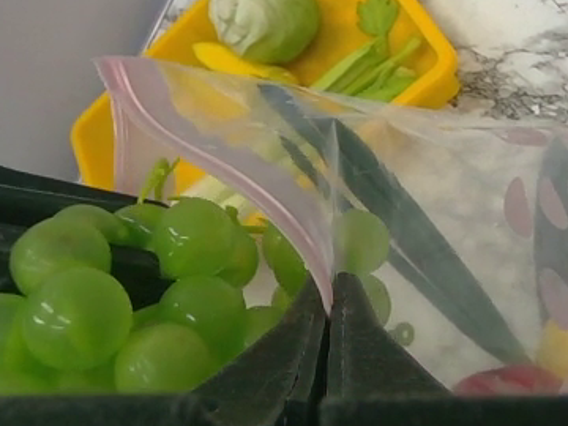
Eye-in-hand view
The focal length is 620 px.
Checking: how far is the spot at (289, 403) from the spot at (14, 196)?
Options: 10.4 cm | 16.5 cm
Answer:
10.4 cm
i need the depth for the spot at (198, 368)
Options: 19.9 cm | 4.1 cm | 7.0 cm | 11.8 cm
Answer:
11.8 cm
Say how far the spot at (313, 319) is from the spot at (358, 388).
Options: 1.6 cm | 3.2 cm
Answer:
3.2 cm
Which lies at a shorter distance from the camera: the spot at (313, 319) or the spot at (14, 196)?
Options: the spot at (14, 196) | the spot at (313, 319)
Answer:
the spot at (313, 319)
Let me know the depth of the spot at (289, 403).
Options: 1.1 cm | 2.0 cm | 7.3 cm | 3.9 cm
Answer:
7.3 cm
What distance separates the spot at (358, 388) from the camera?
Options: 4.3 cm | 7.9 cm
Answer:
7.9 cm
